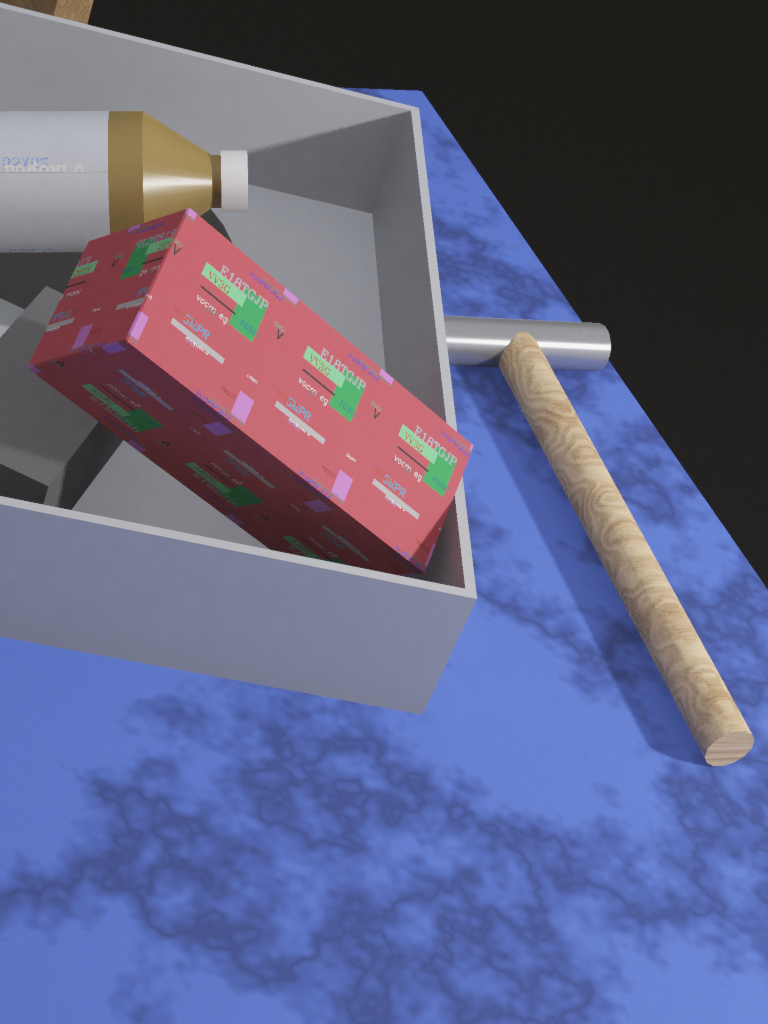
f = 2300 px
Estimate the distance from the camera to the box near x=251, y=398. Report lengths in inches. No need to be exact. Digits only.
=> 38
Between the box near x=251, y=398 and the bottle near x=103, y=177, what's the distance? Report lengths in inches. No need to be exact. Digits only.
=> 7
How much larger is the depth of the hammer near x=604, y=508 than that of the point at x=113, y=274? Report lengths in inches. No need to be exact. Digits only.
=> 7
